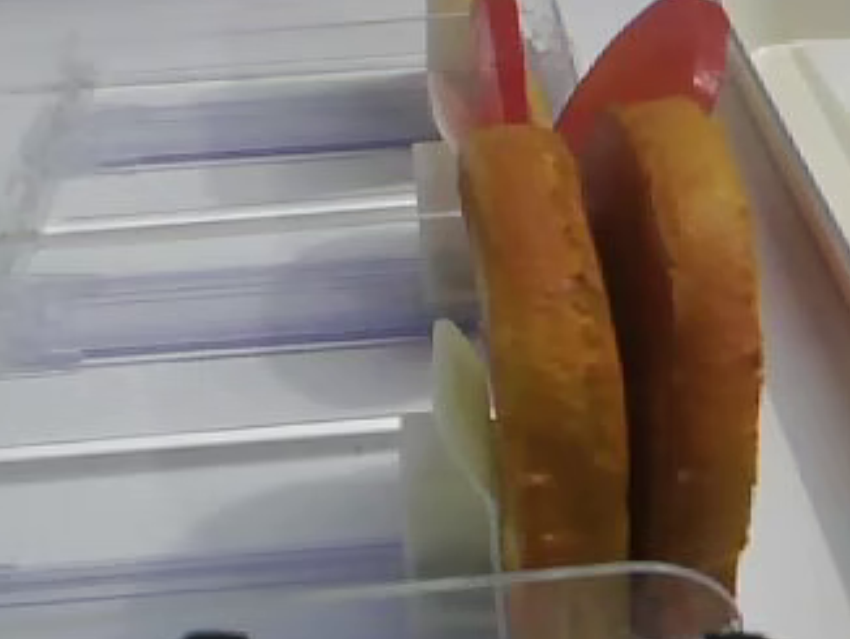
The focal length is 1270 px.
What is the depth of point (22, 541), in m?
0.294
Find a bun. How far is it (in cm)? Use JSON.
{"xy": [663, 186], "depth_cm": 20.4}
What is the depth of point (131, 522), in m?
0.296
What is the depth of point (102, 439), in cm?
32.1
